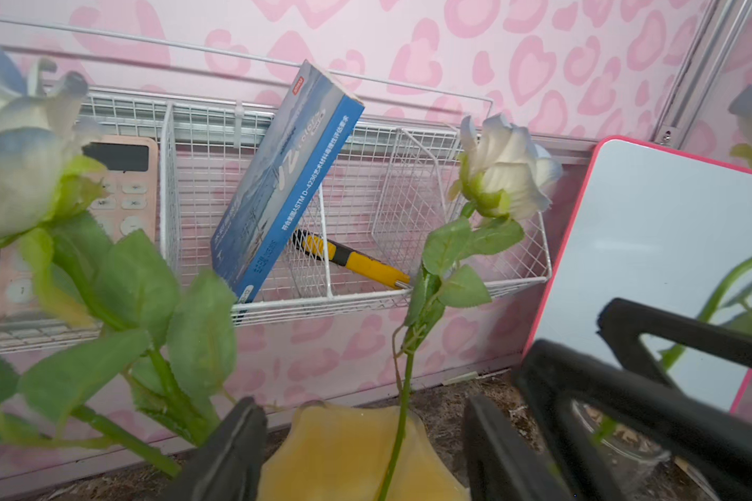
Question: Measure the gap from the fingertips to the calculator @ (124,211).
[1] 243 mm
[2] 118 mm
Answer: [1]

Question: Would a 50 mm advance of the TCP along its approach vector fall short of the yellow vase @ (321,477)?
[1] No
[2] Yes
Answer: [2]

Question: is the gripper right of the yellow vase @ (321,477)
[1] No
[2] Yes
Answer: [2]

